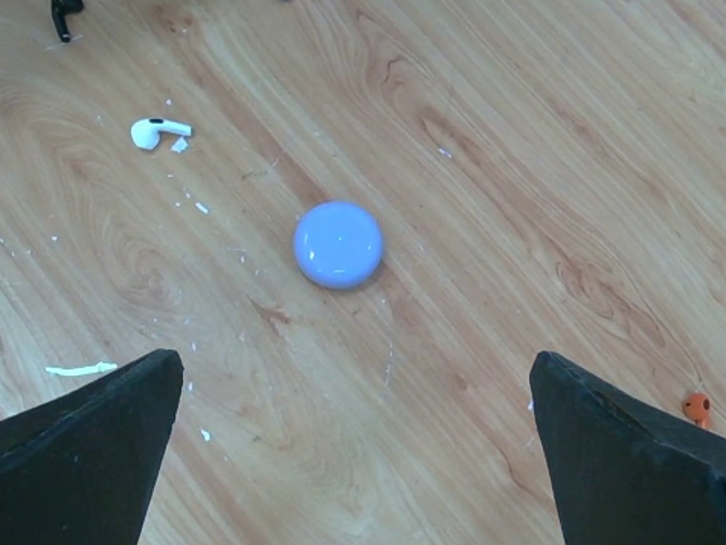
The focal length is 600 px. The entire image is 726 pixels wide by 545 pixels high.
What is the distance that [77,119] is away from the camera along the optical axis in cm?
34.5

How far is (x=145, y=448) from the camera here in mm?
130

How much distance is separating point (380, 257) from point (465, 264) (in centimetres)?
5.6

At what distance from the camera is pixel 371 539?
0.301 metres

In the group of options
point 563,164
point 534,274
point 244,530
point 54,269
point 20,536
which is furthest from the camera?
point 563,164

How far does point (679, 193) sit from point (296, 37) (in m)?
0.274

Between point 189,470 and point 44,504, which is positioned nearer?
point 44,504

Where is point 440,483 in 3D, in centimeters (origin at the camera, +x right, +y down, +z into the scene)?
(4.2, 11.3, 31.4)

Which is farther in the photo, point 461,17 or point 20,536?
point 461,17

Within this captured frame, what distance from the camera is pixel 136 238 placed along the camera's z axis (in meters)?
0.329

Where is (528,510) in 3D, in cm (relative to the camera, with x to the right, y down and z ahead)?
(9.1, 13.0, 31.7)

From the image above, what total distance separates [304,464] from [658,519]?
24.5cm

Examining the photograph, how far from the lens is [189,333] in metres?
0.318

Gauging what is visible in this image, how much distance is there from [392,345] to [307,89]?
168 mm

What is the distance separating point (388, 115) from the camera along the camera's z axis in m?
0.377

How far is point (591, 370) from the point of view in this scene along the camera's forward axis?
1.139 feet

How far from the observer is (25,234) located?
12.63 inches

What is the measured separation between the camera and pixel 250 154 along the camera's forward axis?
0.354 m

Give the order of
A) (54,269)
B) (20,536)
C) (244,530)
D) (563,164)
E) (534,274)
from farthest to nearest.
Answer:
(563,164) → (534,274) → (54,269) → (244,530) → (20,536)

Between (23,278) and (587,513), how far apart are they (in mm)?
303

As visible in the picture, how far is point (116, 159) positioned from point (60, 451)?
27.8cm

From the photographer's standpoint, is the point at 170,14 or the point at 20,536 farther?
the point at 170,14

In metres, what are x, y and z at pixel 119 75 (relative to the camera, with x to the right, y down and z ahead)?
(-0.144, -0.116, 0.357)
